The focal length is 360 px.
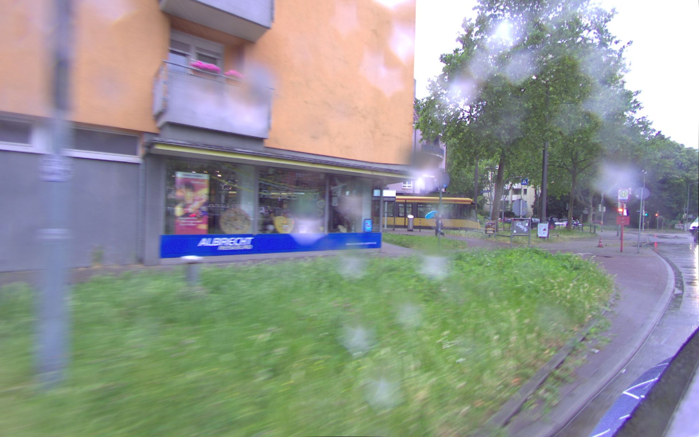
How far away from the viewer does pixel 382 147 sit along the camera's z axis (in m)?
13.0

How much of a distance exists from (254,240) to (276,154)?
2405 mm

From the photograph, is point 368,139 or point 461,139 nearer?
point 368,139

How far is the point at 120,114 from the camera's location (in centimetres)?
824

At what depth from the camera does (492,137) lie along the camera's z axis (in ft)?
85.8

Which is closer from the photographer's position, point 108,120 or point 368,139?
point 108,120

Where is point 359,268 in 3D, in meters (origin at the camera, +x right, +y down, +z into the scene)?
(0.28, 0.99, 6.89)

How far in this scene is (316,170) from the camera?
1122 cm

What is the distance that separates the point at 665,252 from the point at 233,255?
67.1 ft

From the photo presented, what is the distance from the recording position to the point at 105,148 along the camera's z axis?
8439 mm

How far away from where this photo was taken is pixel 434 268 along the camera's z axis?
23.6ft

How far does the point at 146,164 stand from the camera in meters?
8.54

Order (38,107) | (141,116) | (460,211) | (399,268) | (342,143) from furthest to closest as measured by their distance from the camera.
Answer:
(460,211)
(342,143)
(141,116)
(38,107)
(399,268)

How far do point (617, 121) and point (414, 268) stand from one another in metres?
40.4

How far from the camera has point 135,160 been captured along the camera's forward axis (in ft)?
28.8

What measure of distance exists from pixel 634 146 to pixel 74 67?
37909 mm

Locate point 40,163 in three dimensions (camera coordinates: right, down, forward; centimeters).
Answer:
(-628, -100, 746)

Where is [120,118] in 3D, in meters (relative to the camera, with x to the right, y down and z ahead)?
(-5.13, -2.11, 8.25)

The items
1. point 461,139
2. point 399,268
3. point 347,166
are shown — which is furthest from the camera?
point 461,139

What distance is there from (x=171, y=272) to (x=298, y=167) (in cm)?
454

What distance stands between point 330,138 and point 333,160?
670mm

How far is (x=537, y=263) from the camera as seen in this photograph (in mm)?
8463

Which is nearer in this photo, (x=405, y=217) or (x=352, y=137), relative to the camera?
(x=352, y=137)
